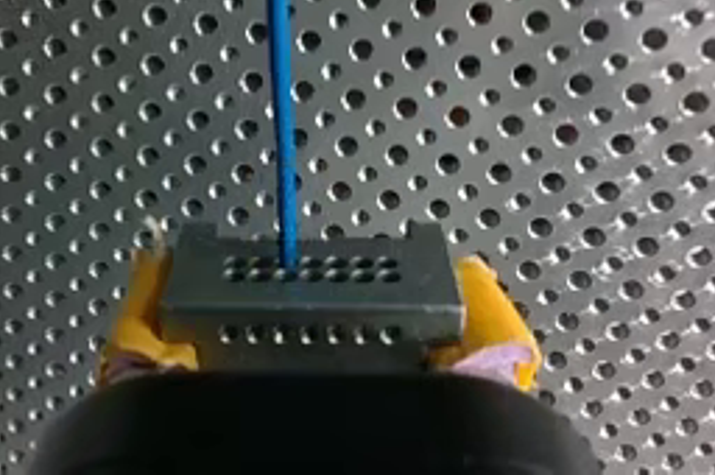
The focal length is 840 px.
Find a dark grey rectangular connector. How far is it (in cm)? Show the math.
Position in the image: (350, 314)
Endpoints: (163, 297), (459, 297)
Apparent size = 459 - 163 = 296 px
Real size ≈ 4.0 cm
Distance = focal length * real size / apparent size = 840 * 4.0 / 296 = 11.4 cm
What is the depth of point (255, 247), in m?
0.125
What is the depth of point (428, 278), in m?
0.117
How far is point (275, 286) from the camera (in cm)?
11.6
